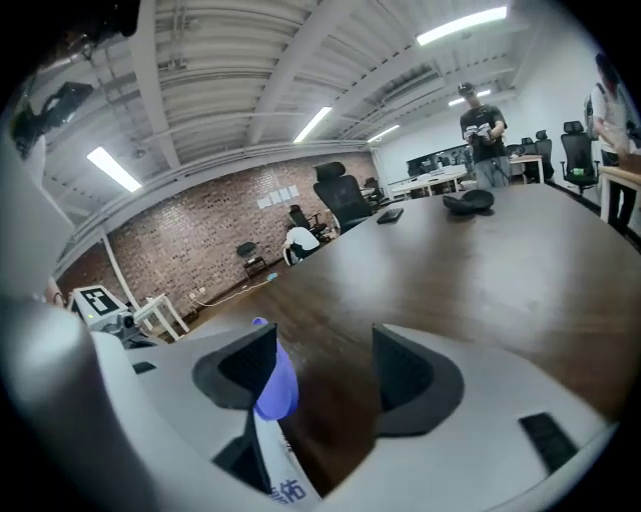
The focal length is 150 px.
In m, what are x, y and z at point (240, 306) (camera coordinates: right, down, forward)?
(-0.215, 0.146, 0.362)

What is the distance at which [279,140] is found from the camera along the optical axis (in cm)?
342.5

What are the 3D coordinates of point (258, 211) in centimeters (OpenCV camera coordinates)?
(-148.5, -96.4, 337.5)

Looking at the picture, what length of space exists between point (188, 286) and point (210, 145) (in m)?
2.999

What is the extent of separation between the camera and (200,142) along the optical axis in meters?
2.075

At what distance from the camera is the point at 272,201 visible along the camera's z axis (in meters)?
3.569

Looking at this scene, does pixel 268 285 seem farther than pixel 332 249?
No

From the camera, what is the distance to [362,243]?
44.8 centimetres

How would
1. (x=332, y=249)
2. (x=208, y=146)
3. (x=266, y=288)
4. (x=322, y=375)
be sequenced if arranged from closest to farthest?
(x=322, y=375) → (x=266, y=288) → (x=332, y=249) → (x=208, y=146)

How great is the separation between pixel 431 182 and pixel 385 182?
174.53 inches

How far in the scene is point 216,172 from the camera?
2.697 m

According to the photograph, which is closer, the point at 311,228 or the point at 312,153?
the point at 311,228

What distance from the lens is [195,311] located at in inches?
99.11

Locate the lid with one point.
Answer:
(276,385)

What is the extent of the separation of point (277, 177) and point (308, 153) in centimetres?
129.9

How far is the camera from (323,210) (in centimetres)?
445.2

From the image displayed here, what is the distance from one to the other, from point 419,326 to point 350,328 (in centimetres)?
8.7

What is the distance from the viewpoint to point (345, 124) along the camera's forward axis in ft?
11.651
